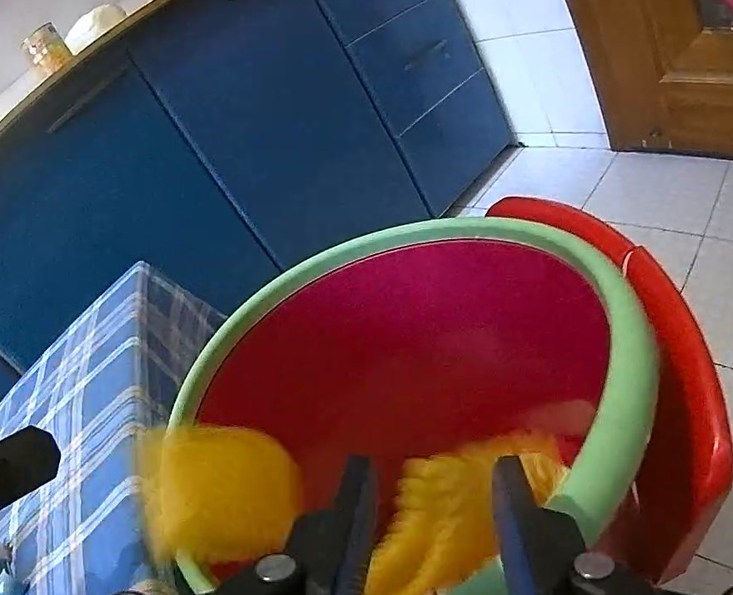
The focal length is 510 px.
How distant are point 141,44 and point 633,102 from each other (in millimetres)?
1027

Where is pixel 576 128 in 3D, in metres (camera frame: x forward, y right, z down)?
(1.216, 0.538, -0.457)

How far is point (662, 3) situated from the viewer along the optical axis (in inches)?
30.78

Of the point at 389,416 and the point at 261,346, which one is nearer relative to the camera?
the point at 261,346

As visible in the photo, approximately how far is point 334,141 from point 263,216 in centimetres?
21.6

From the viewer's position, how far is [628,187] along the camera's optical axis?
3.436 feet

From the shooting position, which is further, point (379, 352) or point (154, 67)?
point (154, 67)

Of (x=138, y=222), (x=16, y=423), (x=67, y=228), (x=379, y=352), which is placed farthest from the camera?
(x=138, y=222)

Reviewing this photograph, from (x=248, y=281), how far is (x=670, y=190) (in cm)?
91.1

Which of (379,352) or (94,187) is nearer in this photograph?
(379,352)

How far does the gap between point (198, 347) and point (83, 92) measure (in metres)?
0.52

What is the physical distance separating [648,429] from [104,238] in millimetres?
813

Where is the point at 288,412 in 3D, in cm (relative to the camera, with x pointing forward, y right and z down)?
(33.1, -5.3, 7.5)

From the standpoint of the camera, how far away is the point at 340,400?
13.96 inches

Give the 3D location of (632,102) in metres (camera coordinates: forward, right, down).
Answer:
(1.013, 0.600, -0.469)

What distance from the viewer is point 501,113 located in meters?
1.32

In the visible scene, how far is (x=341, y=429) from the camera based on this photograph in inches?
14.22

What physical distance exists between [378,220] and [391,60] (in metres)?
0.36

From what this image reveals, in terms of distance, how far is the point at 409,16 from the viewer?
3.463ft

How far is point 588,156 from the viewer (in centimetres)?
120.1

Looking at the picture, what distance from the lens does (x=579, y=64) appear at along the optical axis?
3.494 ft

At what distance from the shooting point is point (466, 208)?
128.7cm

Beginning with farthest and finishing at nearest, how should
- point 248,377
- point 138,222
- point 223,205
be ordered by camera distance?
point 223,205 → point 138,222 → point 248,377
